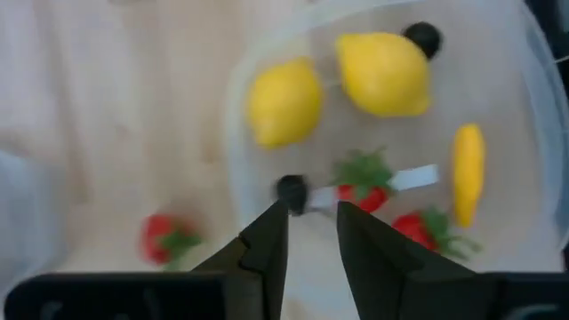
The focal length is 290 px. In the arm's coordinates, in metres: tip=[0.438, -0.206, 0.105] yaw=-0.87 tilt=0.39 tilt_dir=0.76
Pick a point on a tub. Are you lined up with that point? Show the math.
Tub: pixel (533, 107)
Spot straight below the gripper: (306, 197)
Gap right in the image ≈ 0.150 m
Gap up in the image ≈ 0.059 m
Image right, in the arm's axes = (cos(yaw), sin(yaw)) = (cos(-0.87), sin(-0.87)) = (0.645, -0.764)
Image up, in the arm's axes = (-sin(yaw), cos(yaw)) = (0.764, 0.645)
Move = gap right * image right + gap up * image up = 0.150 * (0.645, -0.764) + 0.059 * (0.764, 0.645) = (0.142, -0.077) m
Target = tip + move = (0.438, -0.206) + (0.142, -0.077) = (0.580, -0.283) m
Length of the move = sqrt(0.142^2 + (-0.077)^2) = 0.162 m
Lined up (within 0.02 m)? 0.162 >= 0.02, so no
